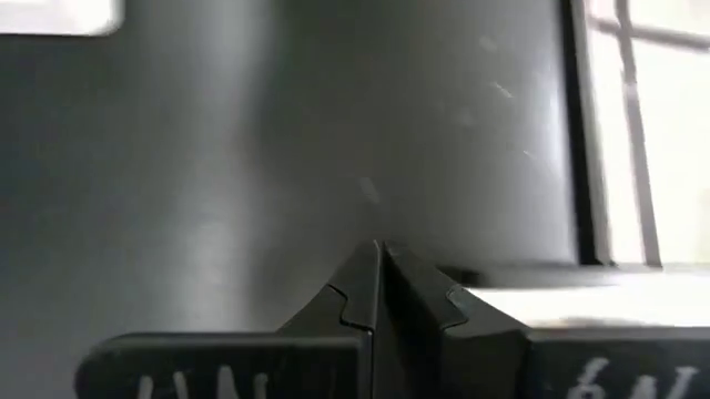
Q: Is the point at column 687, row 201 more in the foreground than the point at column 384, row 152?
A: no
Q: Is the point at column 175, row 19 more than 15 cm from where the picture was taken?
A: yes
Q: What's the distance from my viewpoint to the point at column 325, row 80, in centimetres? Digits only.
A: 37.0
